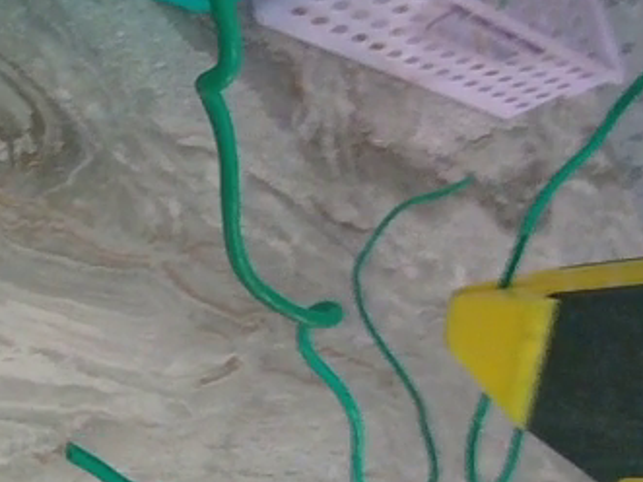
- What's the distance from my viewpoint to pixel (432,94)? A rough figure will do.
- ~0.51 meters
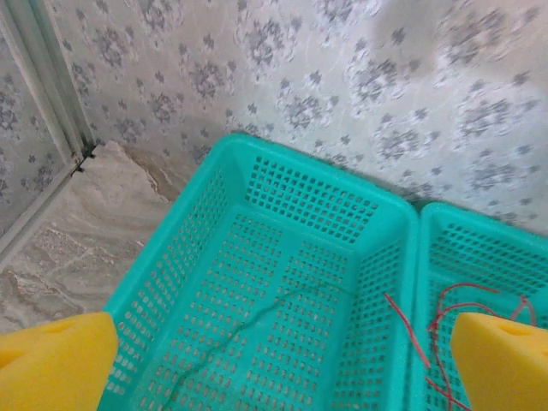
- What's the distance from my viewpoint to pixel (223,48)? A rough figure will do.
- ~0.35 meters
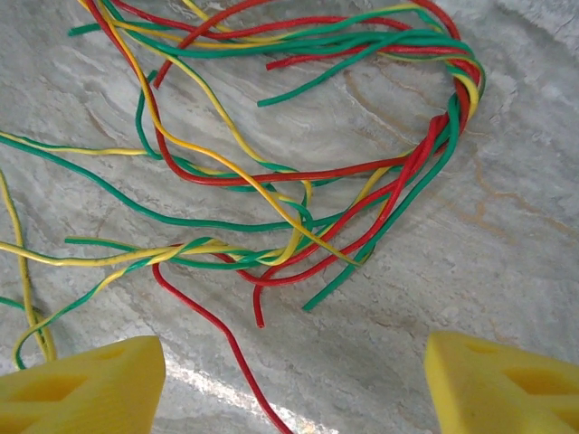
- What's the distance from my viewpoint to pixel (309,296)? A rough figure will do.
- ~0.16 meters
